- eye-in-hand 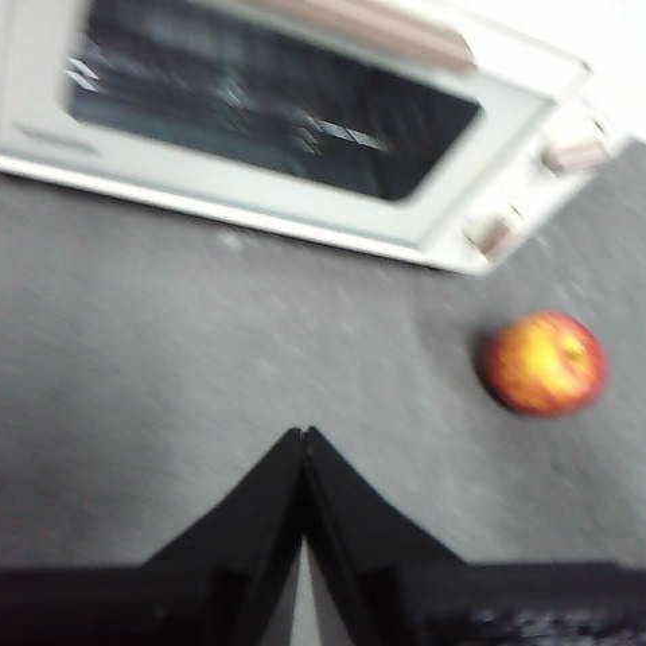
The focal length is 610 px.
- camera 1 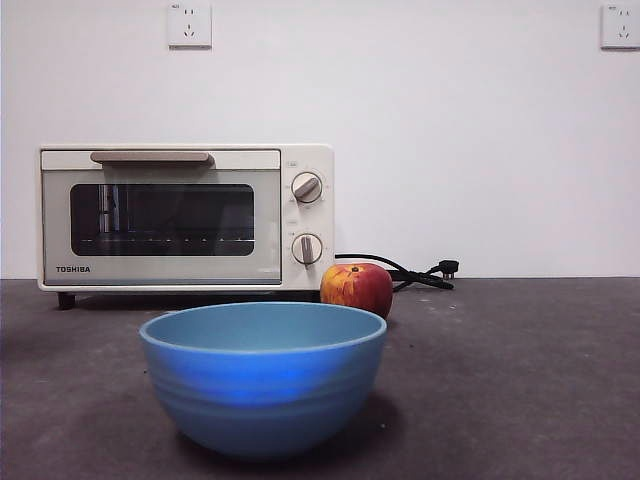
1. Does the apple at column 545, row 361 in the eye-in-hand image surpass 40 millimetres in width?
Yes.
